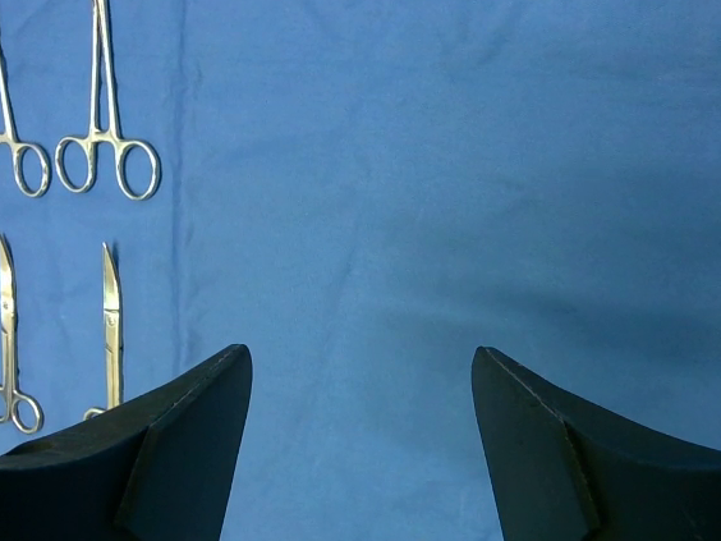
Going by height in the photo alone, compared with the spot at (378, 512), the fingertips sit higher.
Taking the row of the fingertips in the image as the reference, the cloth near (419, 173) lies above it.
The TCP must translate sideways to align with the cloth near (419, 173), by 0.028 m right.
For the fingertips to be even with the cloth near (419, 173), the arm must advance 0.093 m.
